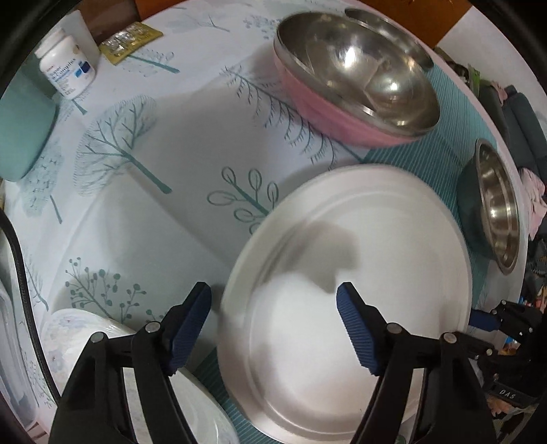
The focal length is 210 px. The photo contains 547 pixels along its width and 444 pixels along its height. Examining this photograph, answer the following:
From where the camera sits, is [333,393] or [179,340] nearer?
[179,340]

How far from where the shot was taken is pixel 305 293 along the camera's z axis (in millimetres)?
113

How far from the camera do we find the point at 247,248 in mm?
109

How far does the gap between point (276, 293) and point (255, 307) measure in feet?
0.045

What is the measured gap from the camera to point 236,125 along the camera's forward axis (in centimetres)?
12.1

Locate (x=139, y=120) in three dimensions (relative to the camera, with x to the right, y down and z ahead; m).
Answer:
(-0.095, -0.080, 0.113)

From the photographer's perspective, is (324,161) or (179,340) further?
(324,161)

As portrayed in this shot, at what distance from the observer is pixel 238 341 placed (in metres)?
0.102

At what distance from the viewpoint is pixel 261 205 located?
4.61 inches

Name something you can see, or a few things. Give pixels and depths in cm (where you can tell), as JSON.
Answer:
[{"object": "teal box", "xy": [24, 136]}, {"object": "white pill bottle", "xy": [67, 65]}, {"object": "floral plate", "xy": [83, 340]}, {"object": "yellow foil packet", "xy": [130, 41]}, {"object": "large steel bowl", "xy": [499, 208]}, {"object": "large steel plate", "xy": [399, 267], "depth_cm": 12.3}]

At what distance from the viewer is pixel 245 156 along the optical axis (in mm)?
119

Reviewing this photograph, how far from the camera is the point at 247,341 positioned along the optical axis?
0.104 meters

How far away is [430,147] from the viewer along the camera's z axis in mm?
143

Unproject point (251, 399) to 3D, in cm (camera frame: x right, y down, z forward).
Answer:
(-1.2, 10.0, 9.5)

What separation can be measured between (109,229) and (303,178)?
0.412 feet

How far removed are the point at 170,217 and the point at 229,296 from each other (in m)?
0.056

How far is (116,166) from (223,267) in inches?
3.97
